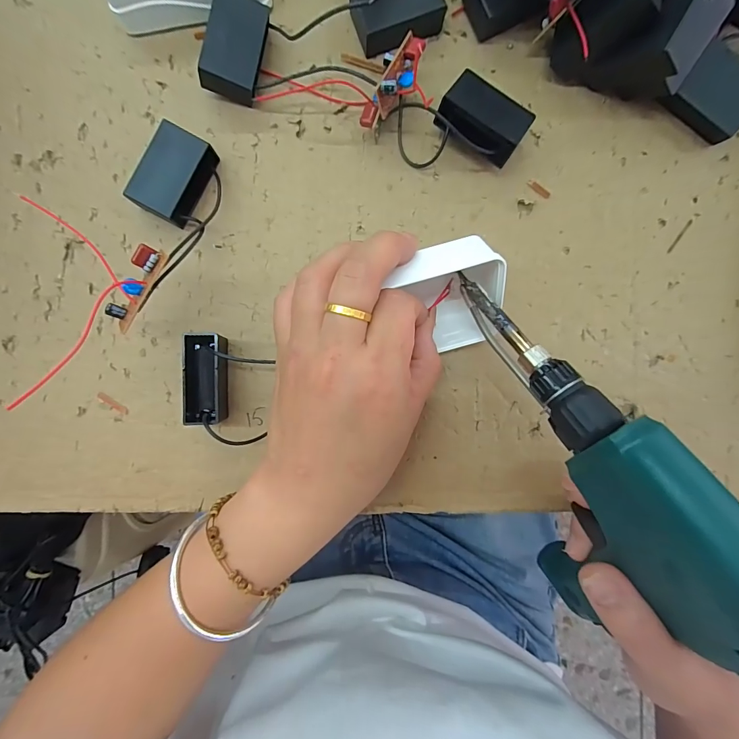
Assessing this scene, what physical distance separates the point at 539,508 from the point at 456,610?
0.409 ft

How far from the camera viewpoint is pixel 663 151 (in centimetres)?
22.4

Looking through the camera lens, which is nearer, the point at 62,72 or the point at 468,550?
the point at 62,72

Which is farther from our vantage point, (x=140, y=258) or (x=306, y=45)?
(x=306, y=45)

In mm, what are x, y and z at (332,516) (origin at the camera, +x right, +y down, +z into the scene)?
(-17, 67, 171)

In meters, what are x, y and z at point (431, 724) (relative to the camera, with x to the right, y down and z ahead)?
(0.030, 0.169, 0.178)

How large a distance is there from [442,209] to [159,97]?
0.181 meters

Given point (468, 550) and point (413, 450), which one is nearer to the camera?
point (413, 450)

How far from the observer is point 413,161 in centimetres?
22.3

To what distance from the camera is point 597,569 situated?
0.164 m

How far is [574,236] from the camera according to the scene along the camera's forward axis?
0.224 meters

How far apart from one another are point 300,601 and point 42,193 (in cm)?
32.5

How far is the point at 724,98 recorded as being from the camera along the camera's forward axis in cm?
20.5

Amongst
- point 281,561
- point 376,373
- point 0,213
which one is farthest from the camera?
point 0,213

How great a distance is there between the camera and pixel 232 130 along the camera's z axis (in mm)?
222

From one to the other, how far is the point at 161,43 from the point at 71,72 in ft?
0.183

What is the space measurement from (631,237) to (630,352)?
6.9 cm

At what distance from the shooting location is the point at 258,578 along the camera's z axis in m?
0.173

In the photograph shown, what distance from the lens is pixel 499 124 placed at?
0.197m

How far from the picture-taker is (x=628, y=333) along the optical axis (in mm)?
223

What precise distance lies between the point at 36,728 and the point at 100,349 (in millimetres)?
184

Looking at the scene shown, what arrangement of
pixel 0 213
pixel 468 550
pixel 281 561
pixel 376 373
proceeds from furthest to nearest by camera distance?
pixel 468 550
pixel 0 213
pixel 281 561
pixel 376 373

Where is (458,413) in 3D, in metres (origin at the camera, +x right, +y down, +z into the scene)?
(0.053, 0.026, 0.222)
